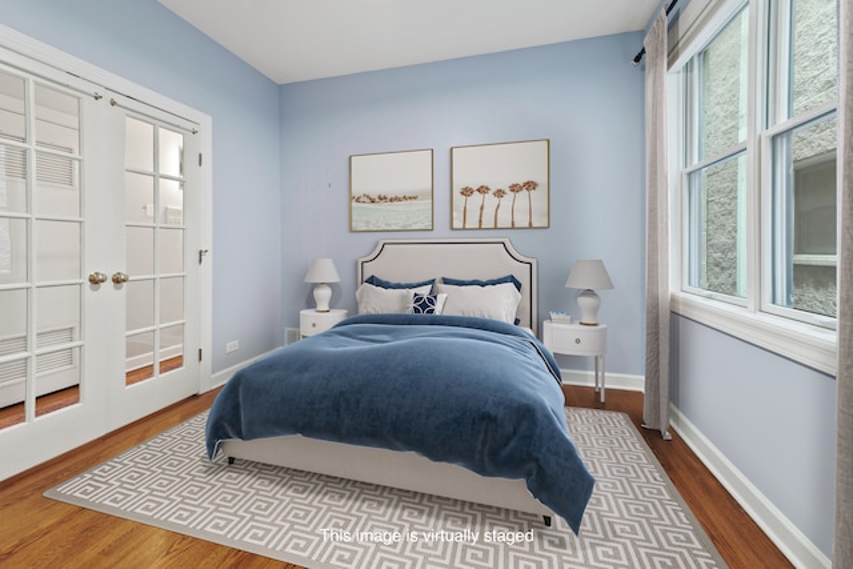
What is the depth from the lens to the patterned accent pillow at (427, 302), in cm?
314.6
